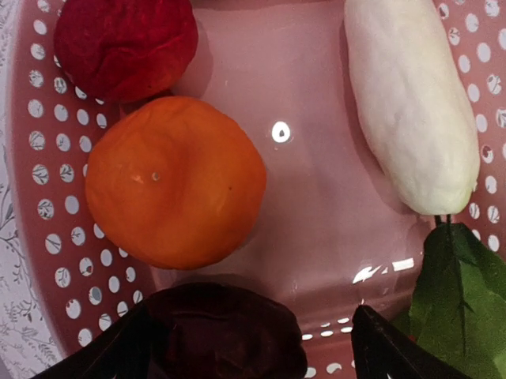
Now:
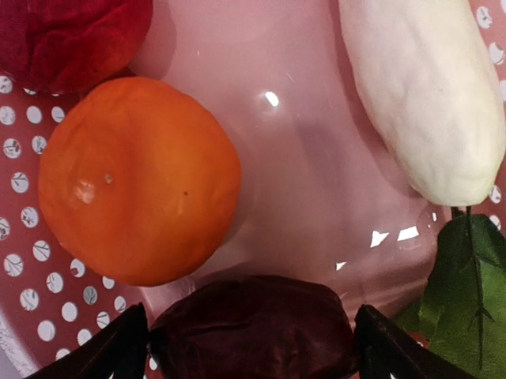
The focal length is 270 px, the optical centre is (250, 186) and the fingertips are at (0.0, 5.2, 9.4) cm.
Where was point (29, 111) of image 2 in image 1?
[79, 113]
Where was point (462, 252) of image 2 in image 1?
[444, 255]
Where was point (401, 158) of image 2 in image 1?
[392, 175]
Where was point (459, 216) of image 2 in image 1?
[441, 225]
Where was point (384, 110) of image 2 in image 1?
[380, 137]
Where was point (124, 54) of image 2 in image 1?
[174, 76]
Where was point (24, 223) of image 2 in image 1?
[67, 210]
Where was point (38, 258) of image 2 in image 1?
[74, 243]
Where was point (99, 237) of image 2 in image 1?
[143, 224]
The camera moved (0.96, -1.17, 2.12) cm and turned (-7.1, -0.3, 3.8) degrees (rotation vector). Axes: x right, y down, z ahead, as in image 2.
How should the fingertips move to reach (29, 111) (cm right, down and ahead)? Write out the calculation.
Match in image 1: (79, 113)
Lens distortion: too large to triangulate
Depth by eye ≈ 9.0 cm
Right of the camera ≈ -10.0 cm
Down from the camera ≈ -3.4 cm
From the fingertips = (right, down, depth) − fingertips = (-10.0, -3.4, 9.0) − (0.0, 5.2, 9.4) = (-10.0, -8.6, -0.4) cm
Would closing now pinch that exact spot? no
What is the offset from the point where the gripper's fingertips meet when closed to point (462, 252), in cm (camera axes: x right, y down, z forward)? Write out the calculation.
Match in image 1: (444, 255)
Lens distortion: large, but it has little effect on this depth
With the camera's turn undone = (444, 255) rotated by (7.1, 0.3, -3.8) degrees = (445, 208)
Parallax in y = 208 − 252 = -44 px
Pixels from centre = 208 − 186 = 22 px
Depth = (focal length × move down − pixels from centre × move ahead) / parallax = (270 × (-1.17) − 22 × 2.12) / (-44) = (-315.9 − 46.64) / (-44) = -362.54 / (-44) = 8.2 cm
Right of the camera ≈ 8.3 cm
Down from the camera ≈ 2.6 cm
From the fingertips = (right, down, depth) − fingertips = (8.3, 2.6, 8.2) − (0.0, 5.2, 9.4) = (8.3, -2.6, -1.2) cm
Would closing now pinch that exact spot? no
